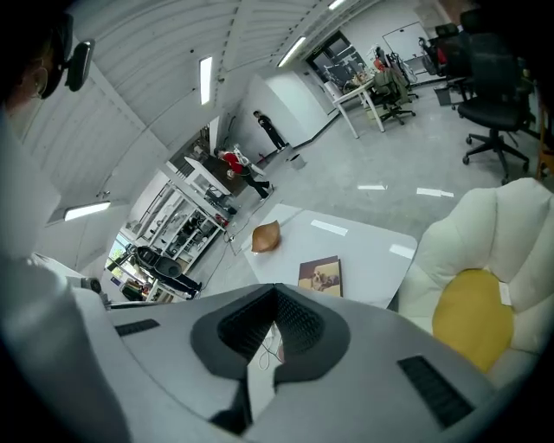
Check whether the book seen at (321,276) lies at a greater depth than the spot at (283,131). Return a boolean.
False
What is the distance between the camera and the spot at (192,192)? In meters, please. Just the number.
3.322
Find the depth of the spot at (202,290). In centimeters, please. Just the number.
221.0
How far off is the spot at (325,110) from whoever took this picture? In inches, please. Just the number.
143.9
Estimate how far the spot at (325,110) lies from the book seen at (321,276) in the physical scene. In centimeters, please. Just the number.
542.3
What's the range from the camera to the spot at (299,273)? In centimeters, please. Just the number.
49.4
